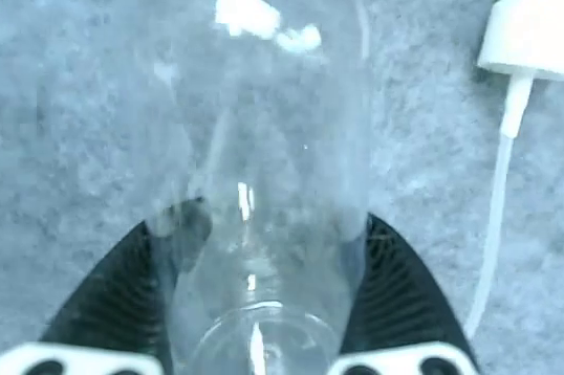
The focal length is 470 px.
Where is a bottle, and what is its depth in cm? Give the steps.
Position in the image: (248, 89)
Edge pixels: (134, 126), (369, 120)
Size in pixels = √((369 - 134)² + (126 - 120)²) = 235 px
True size ≈ 7.4 cm
Depth = focal length × true size / size in pixels = 470 × 7.4 / 235 = 14.8 cm
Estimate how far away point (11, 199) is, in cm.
16.9
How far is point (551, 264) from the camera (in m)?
0.17
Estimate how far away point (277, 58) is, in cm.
13.7
